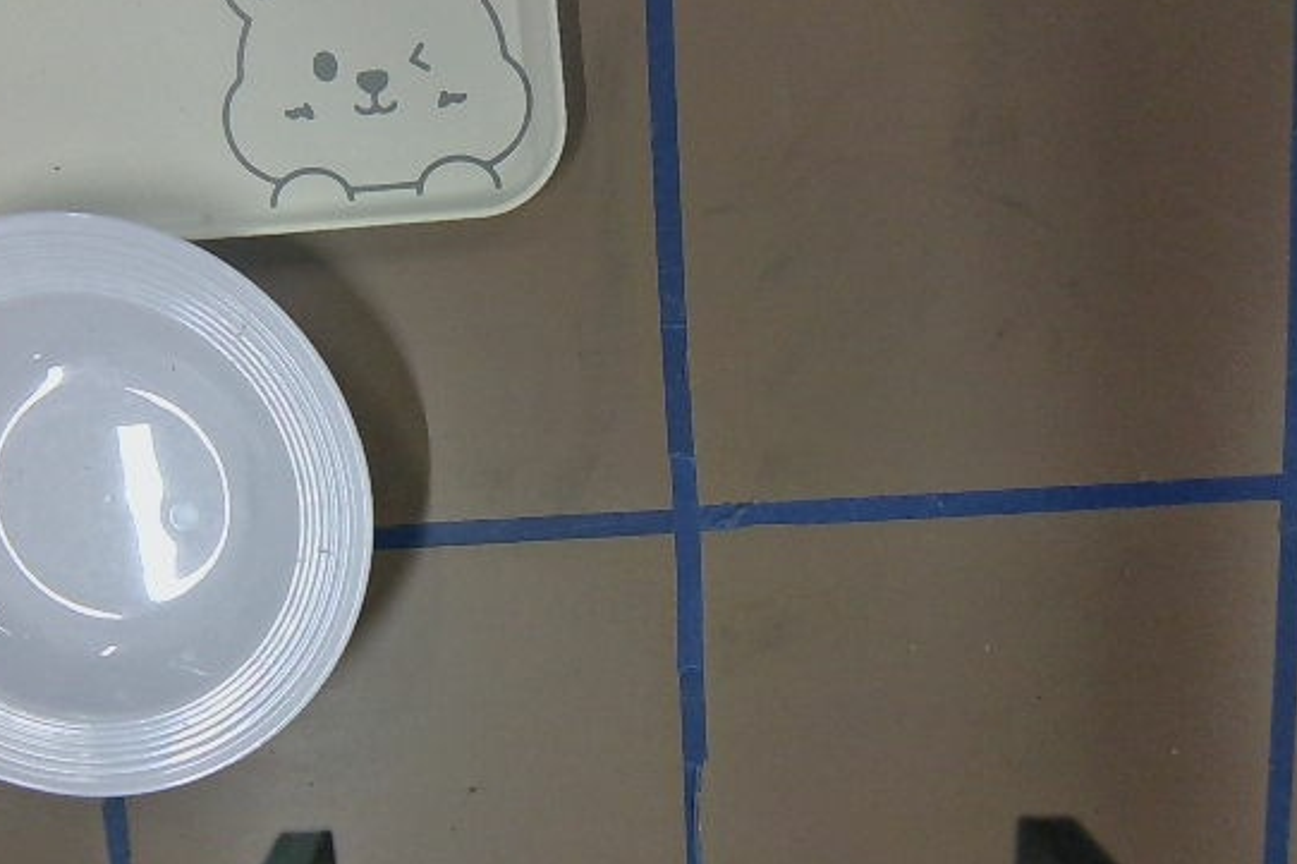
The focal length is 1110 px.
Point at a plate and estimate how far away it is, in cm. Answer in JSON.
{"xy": [94, 518], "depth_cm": 44.2}
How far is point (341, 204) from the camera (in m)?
0.421
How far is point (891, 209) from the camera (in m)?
0.417
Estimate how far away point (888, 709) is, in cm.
45.2
